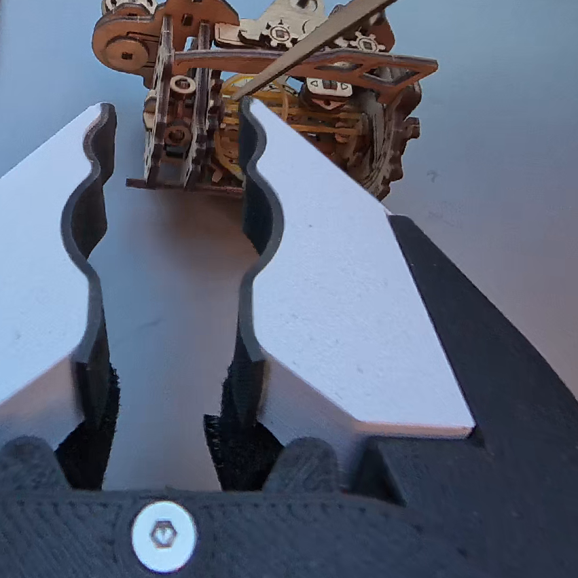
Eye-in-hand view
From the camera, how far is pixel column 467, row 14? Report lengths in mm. 301 mm
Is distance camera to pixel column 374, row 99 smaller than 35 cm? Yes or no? yes
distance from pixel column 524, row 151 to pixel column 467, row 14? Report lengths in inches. 3.6 in
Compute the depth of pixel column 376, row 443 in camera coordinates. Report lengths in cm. 7.1 cm
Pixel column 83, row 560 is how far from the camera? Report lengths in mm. 53 mm
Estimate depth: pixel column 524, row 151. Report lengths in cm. 27.4 cm
